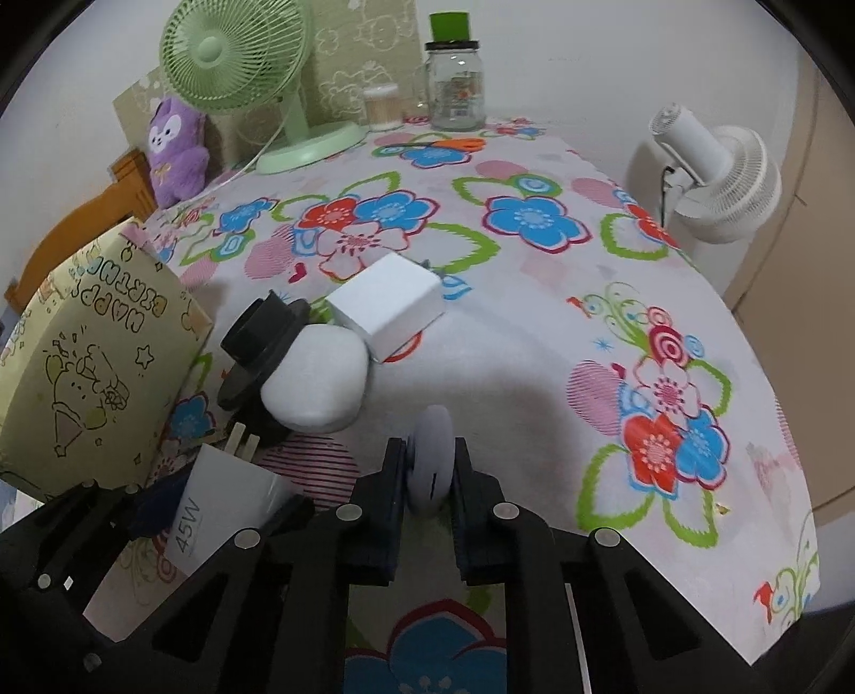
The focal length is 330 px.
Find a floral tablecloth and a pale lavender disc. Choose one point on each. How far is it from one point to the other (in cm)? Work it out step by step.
Floral tablecloth: pixel (535, 347), depth: about 15.4 cm
Pale lavender disc: pixel (432, 459), depth: about 9.0 cm
Offset in the image plane: about 6.3 cm
Depth offset = 15.4 - 9.0 = 6.4 cm
Total distance = sqrt(offset in the image plane^2 + depth offset^2) = sqrt(6.3^2 + 6.4^2) = 9.0 cm
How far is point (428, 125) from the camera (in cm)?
40.3
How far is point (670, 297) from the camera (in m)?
0.17
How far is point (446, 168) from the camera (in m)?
0.29
